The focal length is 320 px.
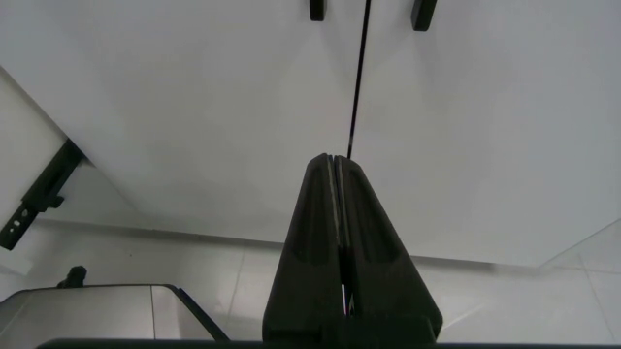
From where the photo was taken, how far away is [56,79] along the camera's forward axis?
33.9 cm

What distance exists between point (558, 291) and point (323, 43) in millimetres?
673

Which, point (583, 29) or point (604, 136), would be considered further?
point (604, 136)

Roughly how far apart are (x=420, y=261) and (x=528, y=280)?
0.688 feet

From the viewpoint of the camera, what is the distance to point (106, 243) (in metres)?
0.700

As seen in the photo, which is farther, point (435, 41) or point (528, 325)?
point (528, 325)

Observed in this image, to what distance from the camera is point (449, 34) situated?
25.7 centimetres

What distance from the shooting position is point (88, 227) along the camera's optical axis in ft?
2.365

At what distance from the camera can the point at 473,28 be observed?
0.822 feet

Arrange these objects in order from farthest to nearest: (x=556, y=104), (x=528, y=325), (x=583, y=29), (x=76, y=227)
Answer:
1. (x=76, y=227)
2. (x=528, y=325)
3. (x=556, y=104)
4. (x=583, y=29)

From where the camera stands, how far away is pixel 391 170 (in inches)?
16.19

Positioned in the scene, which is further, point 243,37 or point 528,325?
point 528,325

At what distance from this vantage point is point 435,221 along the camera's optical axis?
1.659 feet

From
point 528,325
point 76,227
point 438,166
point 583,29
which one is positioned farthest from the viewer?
point 76,227

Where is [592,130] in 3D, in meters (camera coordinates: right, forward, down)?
(0.291, 0.321, -0.043)

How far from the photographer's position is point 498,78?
285 mm

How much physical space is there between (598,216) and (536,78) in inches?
11.79

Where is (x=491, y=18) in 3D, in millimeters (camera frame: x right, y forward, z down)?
(141, 243, -119)

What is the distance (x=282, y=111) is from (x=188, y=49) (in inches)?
4.32

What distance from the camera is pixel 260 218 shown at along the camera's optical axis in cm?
56.6

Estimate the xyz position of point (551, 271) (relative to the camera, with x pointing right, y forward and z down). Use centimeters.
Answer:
(48.7, 62.6, 20.1)

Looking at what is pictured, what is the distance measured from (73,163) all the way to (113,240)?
1.044 feet
